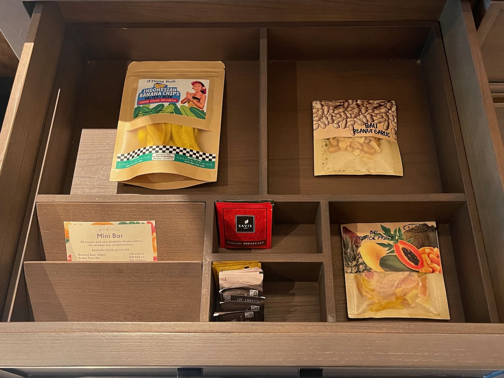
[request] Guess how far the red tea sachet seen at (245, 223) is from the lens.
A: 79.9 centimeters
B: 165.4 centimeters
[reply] A
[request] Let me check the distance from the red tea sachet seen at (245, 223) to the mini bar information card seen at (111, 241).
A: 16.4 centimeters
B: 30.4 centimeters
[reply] A
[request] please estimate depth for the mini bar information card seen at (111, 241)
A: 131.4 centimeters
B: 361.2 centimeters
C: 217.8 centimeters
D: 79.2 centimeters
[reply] D
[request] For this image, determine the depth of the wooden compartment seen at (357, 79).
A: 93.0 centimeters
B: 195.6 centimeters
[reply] A
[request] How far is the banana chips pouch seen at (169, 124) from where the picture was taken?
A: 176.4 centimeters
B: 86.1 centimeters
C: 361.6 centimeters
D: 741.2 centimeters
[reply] B
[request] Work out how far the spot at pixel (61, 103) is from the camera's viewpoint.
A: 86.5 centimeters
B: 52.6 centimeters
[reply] A
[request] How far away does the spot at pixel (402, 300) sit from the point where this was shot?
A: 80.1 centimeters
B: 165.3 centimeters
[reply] A
